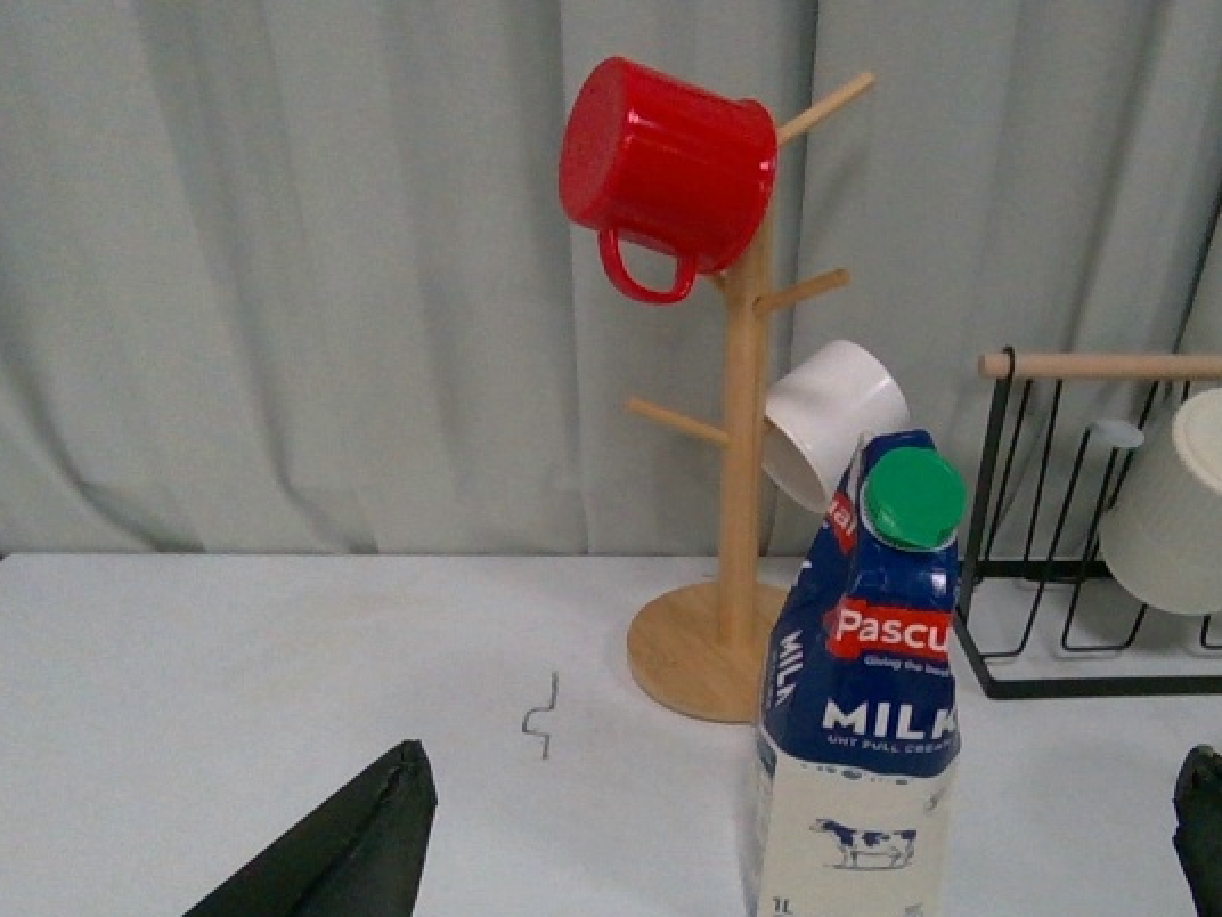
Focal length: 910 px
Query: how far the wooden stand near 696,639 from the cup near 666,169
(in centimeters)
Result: 26.7 centimeters
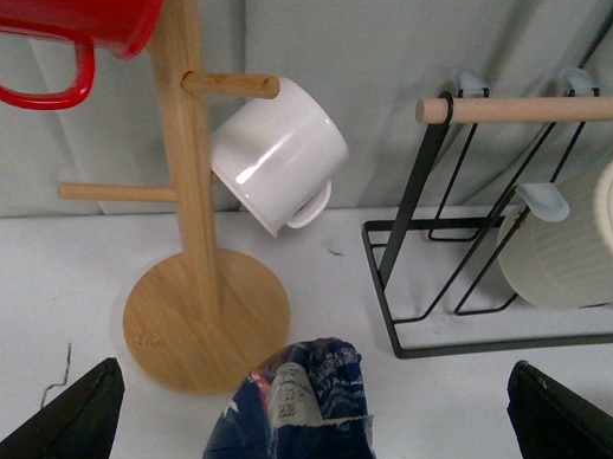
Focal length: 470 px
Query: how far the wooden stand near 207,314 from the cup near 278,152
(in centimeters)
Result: 13.9 centimeters
